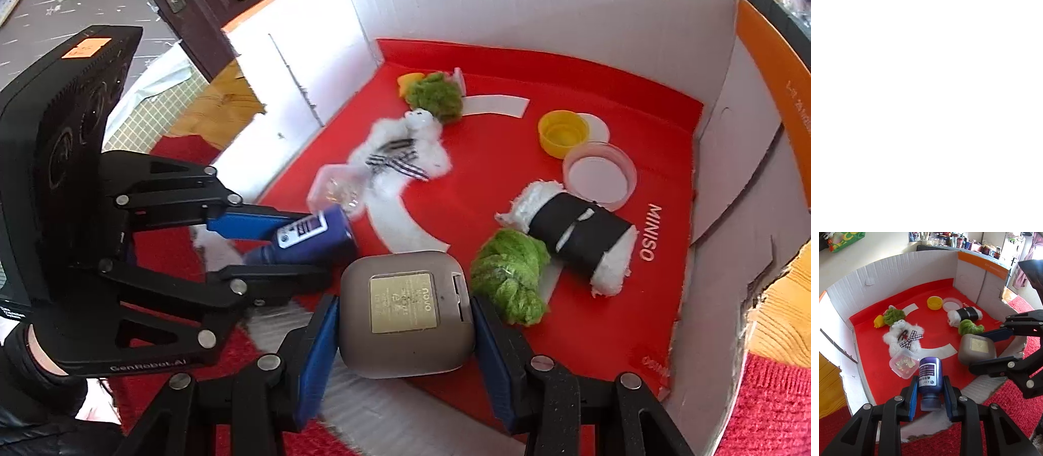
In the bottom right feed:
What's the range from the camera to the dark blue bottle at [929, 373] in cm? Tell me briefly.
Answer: 10.4cm or so.
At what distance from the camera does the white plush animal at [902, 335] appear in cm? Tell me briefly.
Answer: Approximately 15.1cm.
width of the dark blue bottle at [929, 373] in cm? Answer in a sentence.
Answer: I'd put it at 2.6cm.
